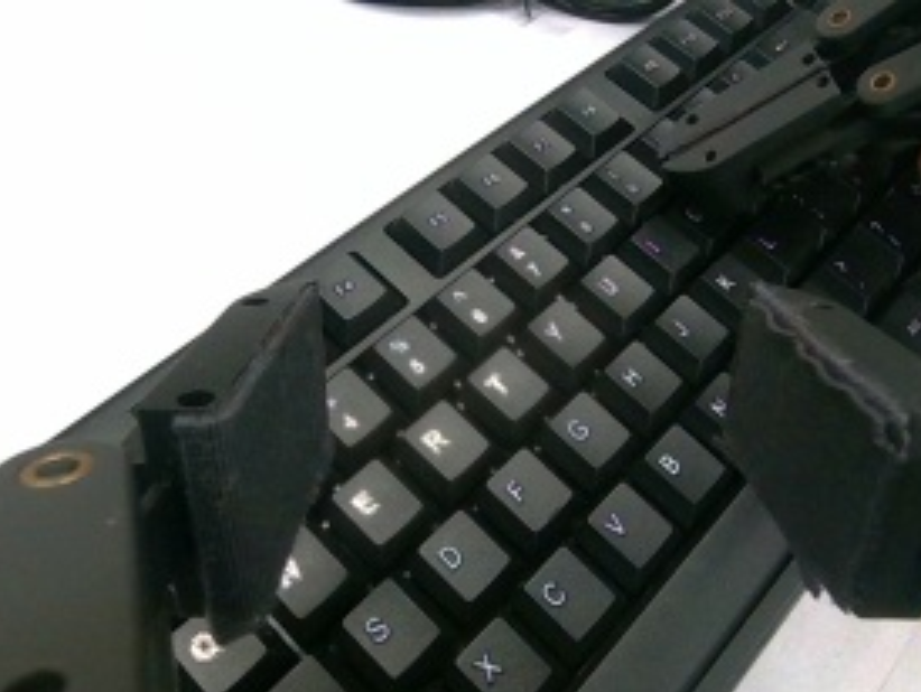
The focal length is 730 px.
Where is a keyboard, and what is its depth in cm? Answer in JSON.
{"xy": [542, 586], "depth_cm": 13.8}
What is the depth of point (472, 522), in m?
0.14
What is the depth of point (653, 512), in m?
0.15
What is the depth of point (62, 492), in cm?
7.2
